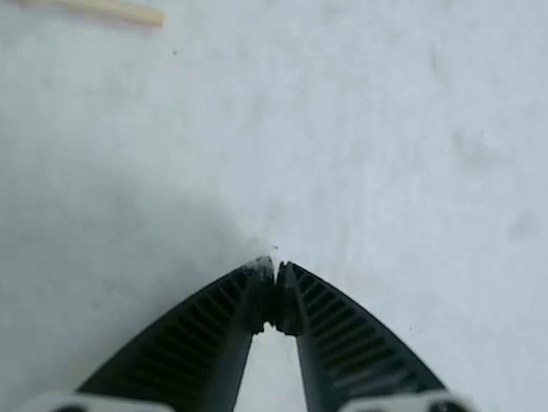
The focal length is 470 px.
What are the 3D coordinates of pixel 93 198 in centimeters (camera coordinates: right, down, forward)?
(-5.2, -0.2, 13.7)

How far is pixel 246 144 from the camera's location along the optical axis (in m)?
0.149

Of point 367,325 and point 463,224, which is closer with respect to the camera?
point 367,325

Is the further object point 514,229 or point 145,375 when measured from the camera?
point 514,229

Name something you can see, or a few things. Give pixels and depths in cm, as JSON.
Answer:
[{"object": "tabletop", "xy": [419, 101], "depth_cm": 16.6}]

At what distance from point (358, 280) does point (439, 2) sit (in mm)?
103

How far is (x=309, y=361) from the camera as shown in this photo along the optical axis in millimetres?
97

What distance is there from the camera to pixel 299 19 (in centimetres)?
15.3

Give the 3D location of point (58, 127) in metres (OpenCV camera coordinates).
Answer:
(-0.060, -0.022, 0.135)

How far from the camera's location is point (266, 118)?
15.1 cm

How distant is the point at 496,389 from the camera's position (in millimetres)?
178

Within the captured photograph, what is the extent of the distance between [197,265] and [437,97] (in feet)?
0.342

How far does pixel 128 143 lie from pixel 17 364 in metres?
0.068

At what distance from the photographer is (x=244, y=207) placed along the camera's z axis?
150 mm

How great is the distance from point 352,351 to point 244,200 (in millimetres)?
68

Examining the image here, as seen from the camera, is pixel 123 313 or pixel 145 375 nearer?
pixel 145 375

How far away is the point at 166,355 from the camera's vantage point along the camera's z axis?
95mm

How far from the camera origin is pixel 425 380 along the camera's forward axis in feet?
0.285
